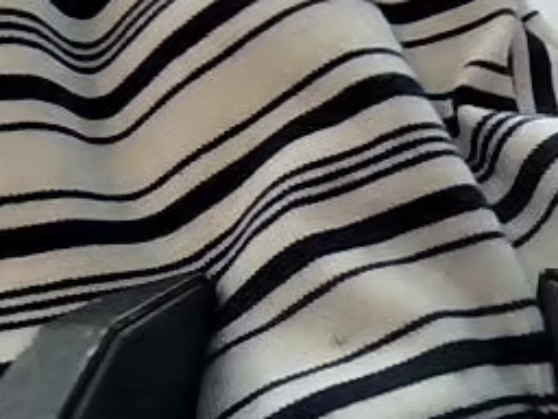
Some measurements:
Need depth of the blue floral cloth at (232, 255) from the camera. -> I'd need a view that shows the blue floral cloth, and this one doesn't.
Measure pixel (227, 293) to pixel (164, 94), straight line. -> Around 3.9 cm.
At what distance from the camera does the striped cloth at (236, 16) appear? -> Its depth is about 11.9 cm.
